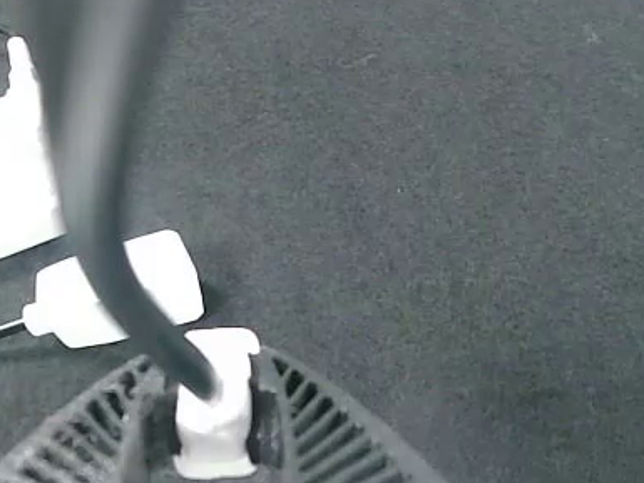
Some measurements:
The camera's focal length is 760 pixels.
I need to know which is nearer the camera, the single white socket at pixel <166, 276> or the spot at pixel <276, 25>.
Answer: The single white socket at pixel <166, 276>.
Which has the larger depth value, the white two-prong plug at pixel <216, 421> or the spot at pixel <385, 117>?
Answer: The spot at pixel <385, 117>.
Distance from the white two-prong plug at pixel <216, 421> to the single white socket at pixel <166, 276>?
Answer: 132 millimeters.
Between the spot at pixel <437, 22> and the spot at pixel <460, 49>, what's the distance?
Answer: 16 millimeters.
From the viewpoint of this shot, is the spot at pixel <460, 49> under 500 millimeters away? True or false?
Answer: True.
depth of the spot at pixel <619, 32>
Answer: 286 millimeters.
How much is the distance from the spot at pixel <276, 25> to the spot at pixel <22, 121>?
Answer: 104 millimeters.
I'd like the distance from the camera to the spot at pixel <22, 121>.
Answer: 272 millimeters.
